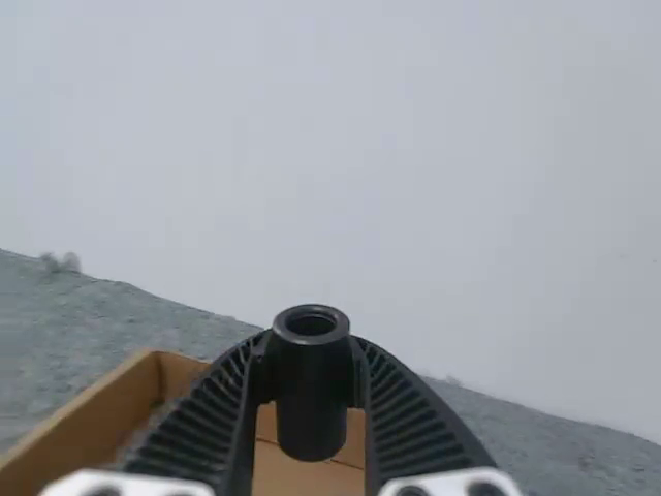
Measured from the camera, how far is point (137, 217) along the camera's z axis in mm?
426

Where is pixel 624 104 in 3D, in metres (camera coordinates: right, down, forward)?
(0.188, -0.095, 0.310)

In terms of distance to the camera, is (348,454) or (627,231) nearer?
(348,454)

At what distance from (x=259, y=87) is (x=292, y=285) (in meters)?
0.165

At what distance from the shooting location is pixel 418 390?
9.8 centimetres

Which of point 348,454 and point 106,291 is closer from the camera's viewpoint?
point 348,454

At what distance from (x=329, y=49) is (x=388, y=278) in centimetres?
18.2

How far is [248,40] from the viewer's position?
35.9cm

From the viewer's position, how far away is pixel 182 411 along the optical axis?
0.089 metres

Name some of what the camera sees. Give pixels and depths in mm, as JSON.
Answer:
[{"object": "black sleeve", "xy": [310, 382], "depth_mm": 111}]

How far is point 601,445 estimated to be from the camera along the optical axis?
336mm

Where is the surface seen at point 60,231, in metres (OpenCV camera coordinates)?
(-0.271, -0.016, 0.452)

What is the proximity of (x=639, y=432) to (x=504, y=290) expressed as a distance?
150 millimetres

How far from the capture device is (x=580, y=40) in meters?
0.306

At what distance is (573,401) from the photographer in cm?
36.6

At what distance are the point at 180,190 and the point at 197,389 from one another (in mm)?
341

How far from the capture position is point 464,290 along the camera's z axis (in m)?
0.368

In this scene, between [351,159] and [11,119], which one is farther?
[11,119]
